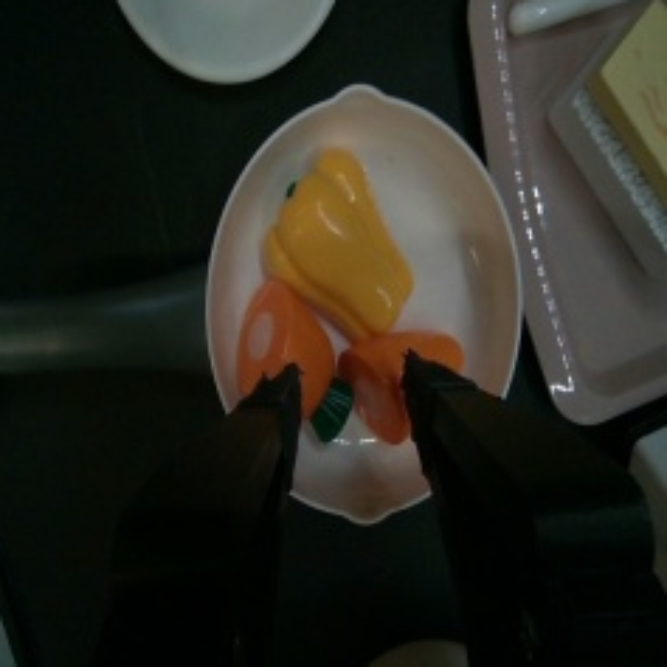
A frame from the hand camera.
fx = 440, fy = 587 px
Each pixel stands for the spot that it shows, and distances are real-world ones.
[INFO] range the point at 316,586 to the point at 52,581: 124 millimeters.
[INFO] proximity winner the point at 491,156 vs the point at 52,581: The point at 491,156.
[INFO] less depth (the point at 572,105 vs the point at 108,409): The point at 572,105.
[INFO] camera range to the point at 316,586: 208 millimeters.
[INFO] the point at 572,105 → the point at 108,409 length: 215 millimeters.
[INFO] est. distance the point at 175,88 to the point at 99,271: 67 millimeters.
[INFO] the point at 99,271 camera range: 191 millimeters.
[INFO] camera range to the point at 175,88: 181 millimeters.
